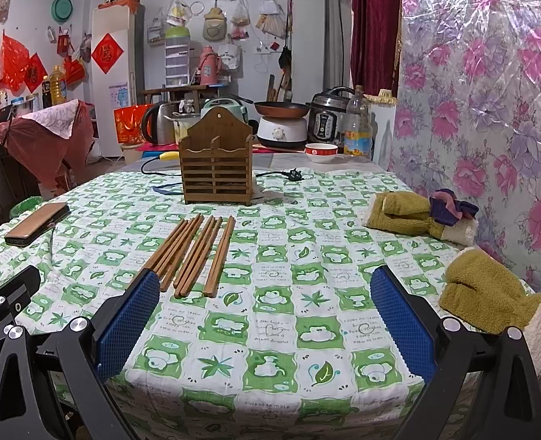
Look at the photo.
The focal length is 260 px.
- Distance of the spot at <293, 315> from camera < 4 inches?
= Nope
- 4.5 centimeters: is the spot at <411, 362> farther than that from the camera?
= Yep
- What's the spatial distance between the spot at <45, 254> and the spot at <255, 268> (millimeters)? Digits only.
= 330
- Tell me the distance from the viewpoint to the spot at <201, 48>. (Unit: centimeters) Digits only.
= 214.2
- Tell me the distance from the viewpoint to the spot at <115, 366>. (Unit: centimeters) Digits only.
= 6.5
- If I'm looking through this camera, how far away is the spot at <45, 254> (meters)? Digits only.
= 0.286
